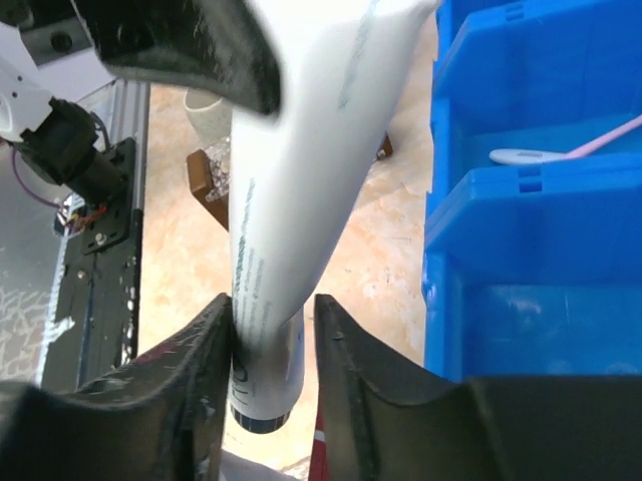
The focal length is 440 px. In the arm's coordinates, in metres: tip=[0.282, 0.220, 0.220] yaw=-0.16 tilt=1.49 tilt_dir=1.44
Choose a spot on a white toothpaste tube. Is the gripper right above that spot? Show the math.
White toothpaste tube: pixel (342, 40)
Going straight down, the gripper lands at: (390, 428)
Error right in the picture ≈ 0.047 m (measured parallel to the ground, though from here the point appears left of the landing spot)
Error up in the picture ≈ -0.005 m (measured parallel to the ground, though from here the point appears above the landing spot)
Picture right, in the arm's axes = (cos(yaw), sin(yaw)) = (cos(-0.16), sin(-0.16)) = (0.987, -0.159)
Picture up, in the arm's axes = (-sin(yaw), cos(yaw)) = (0.159, 0.987)
Move = error right * picture right + error up * picture up = 0.047 * (0.987, -0.159) + (-0.005) * (0.159, 0.987) = (0.046, -0.012) m
New position = tip + move = (0.282, 0.220) + (0.046, -0.012) = (0.328, 0.208) m
Length of the move = sqrt(0.046^2 + (-0.012)^2) = 0.048 m
Lined up (within 0.02 m)? 0.048 >= 0.02, so no
